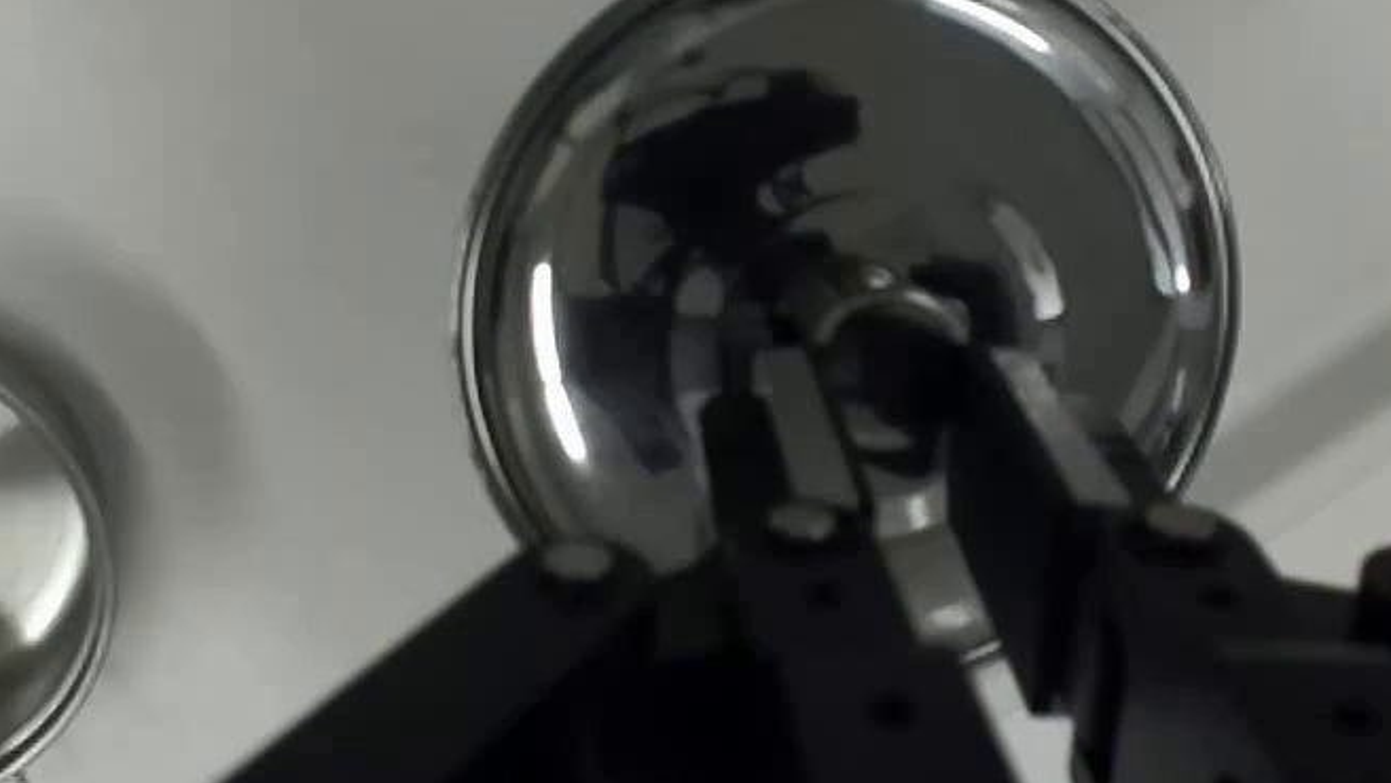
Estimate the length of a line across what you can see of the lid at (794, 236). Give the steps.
Real size: about 9.3 cm
Opposite edges: (459, 293), (1214, 165)
Size in pixels = sqrt((1214 - 459)^2 + (293 - 165)^2) = 766 px
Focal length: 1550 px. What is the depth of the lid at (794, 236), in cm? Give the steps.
Depth = focal length * real size / size in pixels = 1550 * 9.3 / 766 = 18.8 cm
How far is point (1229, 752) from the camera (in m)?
0.099
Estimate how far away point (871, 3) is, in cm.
18.4
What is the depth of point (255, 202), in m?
0.321
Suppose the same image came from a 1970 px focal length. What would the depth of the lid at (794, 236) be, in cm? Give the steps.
Depth = focal length * real size / size in pixels = 1970 * 9.3 / 766 = 23.9 cm
